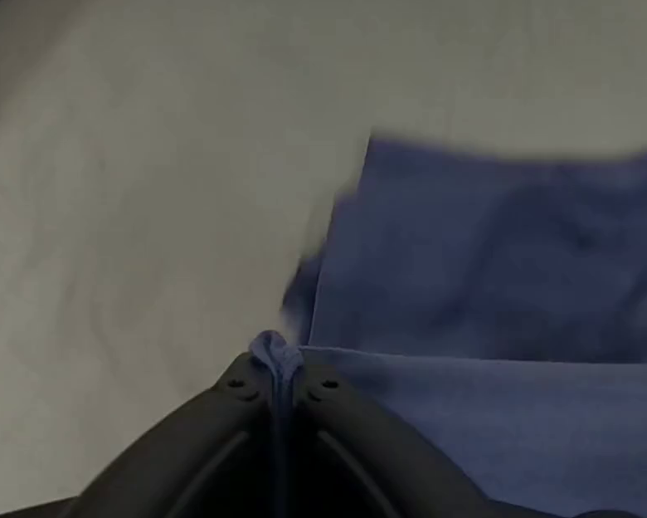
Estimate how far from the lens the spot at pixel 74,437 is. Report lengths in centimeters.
21.0 cm
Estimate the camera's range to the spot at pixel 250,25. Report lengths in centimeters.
34.7 cm
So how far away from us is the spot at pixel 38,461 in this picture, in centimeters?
20.3 cm
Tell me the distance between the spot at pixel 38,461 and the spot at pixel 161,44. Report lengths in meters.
0.319 m
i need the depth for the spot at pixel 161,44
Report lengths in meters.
0.344 m
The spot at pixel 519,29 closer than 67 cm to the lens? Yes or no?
yes
